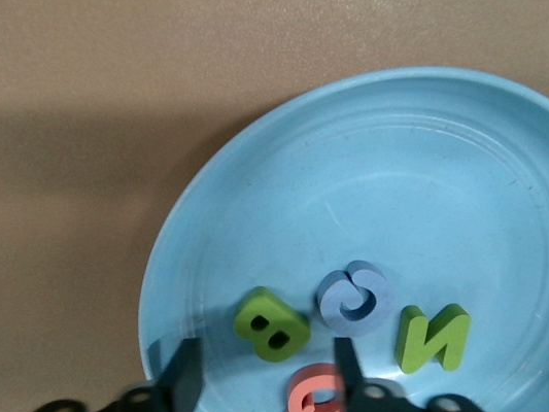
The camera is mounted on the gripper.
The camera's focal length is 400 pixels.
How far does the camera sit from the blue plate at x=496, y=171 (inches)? 6.2 inches
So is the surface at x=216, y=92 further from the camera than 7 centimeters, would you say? yes
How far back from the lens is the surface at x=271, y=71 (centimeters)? 14.4 centimeters
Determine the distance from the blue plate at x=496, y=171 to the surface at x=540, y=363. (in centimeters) 9.7 centimeters
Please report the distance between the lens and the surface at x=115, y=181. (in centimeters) 15.2 centimeters
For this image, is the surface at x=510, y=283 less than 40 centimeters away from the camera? yes
